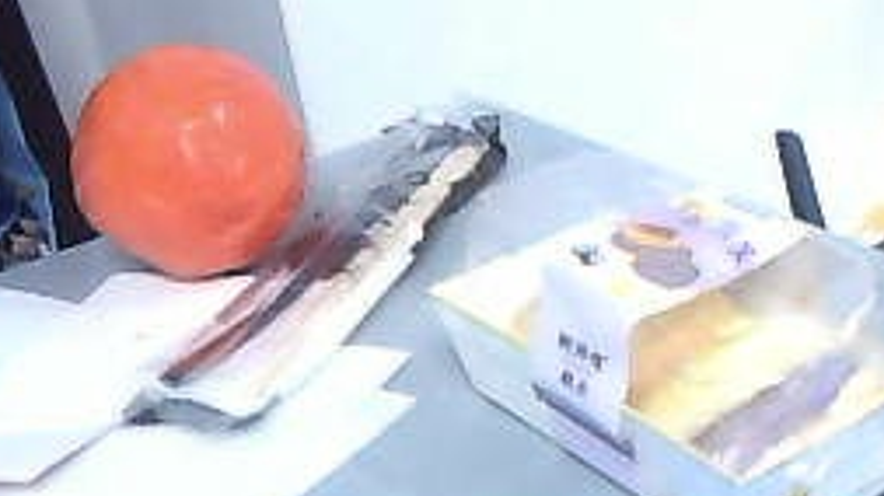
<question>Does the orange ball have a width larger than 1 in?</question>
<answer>Yes.</answer>
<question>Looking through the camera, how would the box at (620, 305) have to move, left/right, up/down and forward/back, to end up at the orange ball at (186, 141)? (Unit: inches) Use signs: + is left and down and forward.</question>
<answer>[+5.8, -2.6, +4.5]</answer>
